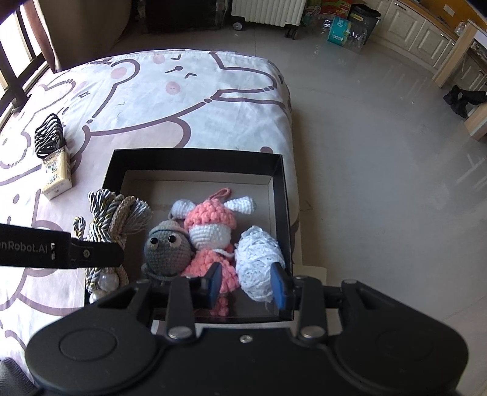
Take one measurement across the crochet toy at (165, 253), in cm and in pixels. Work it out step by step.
Actual span ≈ 4.8 cm
Opposite edges: (147, 237), (184, 269)
Span in pixels = √((184 − 147)² + (269 − 237)²) = 49 px
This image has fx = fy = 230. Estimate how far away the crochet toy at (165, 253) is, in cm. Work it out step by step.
Distance from the camera = focal length × actual span / span in pixels = 230 × 4.8 / 49 = 22.5 cm
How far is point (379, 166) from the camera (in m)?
0.60
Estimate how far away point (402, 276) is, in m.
0.47
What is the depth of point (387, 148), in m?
0.64
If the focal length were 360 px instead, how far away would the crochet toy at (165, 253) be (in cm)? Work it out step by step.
Distance from the camera = focal length × actual span / span in pixels = 360 × 4.8 / 49 = 35.3 cm
